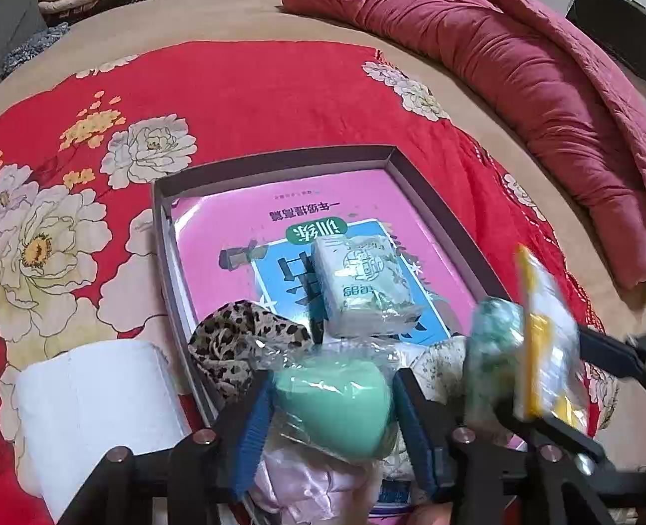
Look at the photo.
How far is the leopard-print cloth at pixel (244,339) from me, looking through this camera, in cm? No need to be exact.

Around 15 centimeters.

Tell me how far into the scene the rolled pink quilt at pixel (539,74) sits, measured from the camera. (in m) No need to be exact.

Around 0.41 meters.

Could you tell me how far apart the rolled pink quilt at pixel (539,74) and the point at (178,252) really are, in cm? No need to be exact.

Around 68 centimeters.

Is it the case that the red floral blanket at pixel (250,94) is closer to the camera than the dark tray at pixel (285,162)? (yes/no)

No.

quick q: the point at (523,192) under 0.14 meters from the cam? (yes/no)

No.

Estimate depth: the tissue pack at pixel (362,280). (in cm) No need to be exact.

Around 17 centimeters.

